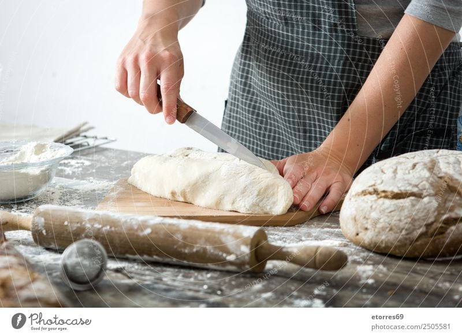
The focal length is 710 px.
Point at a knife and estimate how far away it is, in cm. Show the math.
Location: (212, 131)
Edges: (157, 93), (267, 170)
Size in pixels = sqrt((267 - 157)**2 + (170 - 93)**2) = 134 px
True size ~ 21.4 cm
Distance = focal length * true size / size in pixels = 710 * 21.4 / 134 = 113.4 cm
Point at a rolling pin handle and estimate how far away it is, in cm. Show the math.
Location: (304, 255)
Edges: (257, 250), (347, 260)
Size in pixels = sqrt((347 - 257)**2 + (260 - 250)**2) = 91 px
True size ~ 11.5 cm
Distance = focal length * true size / size in pixels = 710 * 11.5 / 91 = 89.7 cm
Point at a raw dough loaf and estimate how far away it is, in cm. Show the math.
Location: (213, 182)
Edges: (131, 169), (292, 194)
Size in pixels = sqrt((292 - 131)**2 + (194 - 169)**2) = 163 px
True size ~ 26.1 cm
Distance = focal length * true size / size in pixels = 710 * 26.1 / 163 = 113.7 cm
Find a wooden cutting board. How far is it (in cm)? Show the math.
Location: (192, 211)
Edges: (103, 199), (339, 209)
Size in pixels = sqrt((339 - 103)**2 + (209 - 199)**2) = 236 px
True size ~ 37.3 cm
Distance = focal length * true size / size in pixels = 710 * 37.3 / 236 = 112.2 cm
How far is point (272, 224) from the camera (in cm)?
108.1
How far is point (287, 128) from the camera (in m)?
1.35
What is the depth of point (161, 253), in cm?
92.9
